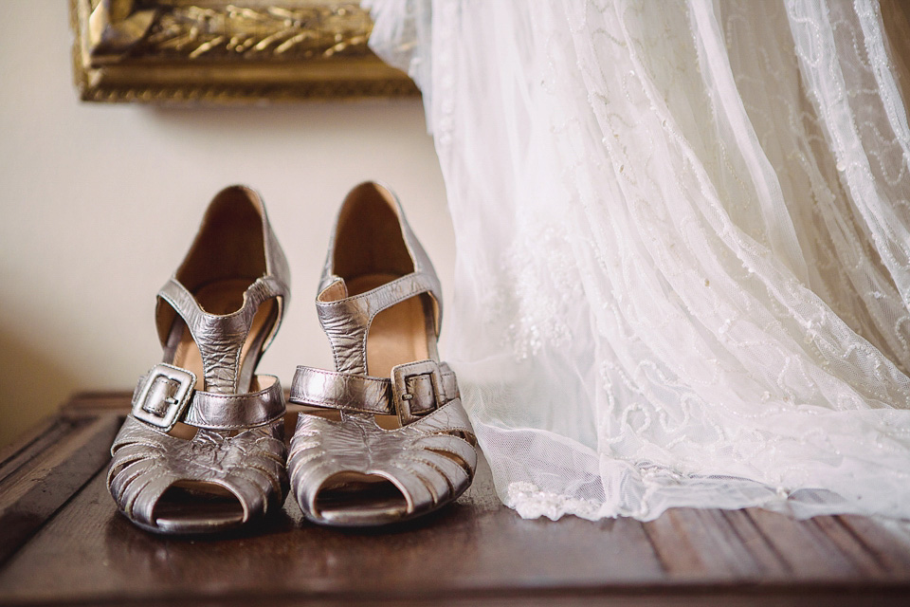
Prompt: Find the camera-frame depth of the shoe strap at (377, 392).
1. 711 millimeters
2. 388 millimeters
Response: 2.

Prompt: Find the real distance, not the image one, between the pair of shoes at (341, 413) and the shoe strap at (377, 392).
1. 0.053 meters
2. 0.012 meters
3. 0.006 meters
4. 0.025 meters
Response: 4.

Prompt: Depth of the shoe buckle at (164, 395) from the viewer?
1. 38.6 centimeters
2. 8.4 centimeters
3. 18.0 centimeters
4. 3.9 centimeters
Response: 1.

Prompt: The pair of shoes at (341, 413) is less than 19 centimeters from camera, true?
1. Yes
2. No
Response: 2.

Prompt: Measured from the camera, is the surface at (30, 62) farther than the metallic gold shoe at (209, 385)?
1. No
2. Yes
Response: 2.

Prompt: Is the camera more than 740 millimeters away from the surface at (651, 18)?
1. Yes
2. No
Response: 2.

